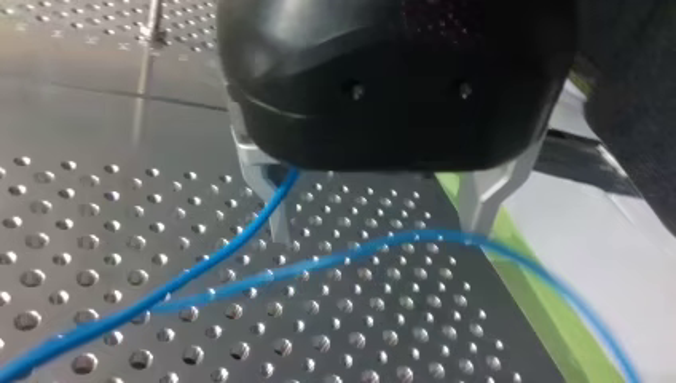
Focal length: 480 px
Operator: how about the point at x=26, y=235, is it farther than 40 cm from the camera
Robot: No.
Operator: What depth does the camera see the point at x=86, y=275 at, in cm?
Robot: 21.2 cm.
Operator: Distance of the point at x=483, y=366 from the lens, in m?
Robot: 0.263 m.
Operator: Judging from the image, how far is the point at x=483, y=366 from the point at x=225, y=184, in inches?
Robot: 7.0 in.
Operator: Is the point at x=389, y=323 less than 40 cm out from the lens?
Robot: Yes.
